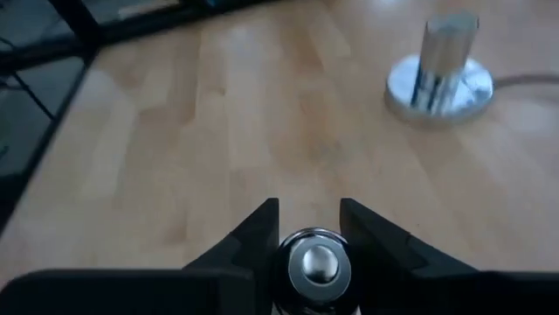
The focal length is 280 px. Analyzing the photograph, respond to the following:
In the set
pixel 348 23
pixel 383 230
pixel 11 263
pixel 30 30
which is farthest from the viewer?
pixel 30 30

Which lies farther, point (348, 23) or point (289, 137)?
point (348, 23)

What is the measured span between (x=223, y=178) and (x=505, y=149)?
255 mm

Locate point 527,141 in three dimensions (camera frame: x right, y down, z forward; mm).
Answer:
(213, -16, 244)

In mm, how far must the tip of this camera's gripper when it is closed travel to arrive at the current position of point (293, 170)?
163

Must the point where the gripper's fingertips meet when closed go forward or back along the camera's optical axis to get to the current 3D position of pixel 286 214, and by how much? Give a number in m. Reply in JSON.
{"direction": "forward", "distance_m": 0.134}

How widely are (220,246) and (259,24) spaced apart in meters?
0.472

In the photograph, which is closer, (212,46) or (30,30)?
(212,46)

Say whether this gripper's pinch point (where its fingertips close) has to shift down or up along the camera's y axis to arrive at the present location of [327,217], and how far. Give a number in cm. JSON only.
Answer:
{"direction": "down", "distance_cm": 2.9}

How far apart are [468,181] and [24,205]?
0.444 m

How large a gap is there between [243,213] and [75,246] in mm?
162

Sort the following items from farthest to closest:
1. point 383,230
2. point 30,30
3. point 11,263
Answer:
point 30,30, point 11,263, point 383,230

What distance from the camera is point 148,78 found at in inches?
16.95

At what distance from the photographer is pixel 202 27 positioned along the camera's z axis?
1.654 feet

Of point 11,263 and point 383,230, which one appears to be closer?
point 383,230

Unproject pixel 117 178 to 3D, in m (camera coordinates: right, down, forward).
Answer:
(-0.181, 0.020, 0.309)

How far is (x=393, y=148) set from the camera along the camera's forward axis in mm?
266

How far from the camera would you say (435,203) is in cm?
22.5

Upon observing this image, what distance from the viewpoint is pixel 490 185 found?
8.90 inches

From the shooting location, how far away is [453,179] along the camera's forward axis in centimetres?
23.5

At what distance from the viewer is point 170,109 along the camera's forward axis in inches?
14.54

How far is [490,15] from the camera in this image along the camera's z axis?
1.213 feet

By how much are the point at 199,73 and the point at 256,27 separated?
0.134 m

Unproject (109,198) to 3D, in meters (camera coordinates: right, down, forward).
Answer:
(-0.179, 0.040, 0.293)

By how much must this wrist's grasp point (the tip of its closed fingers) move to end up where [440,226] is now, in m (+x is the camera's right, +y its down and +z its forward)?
(0.109, 0.032, 0.104)

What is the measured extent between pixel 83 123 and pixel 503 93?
0.507m

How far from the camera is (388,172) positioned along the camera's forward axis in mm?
251
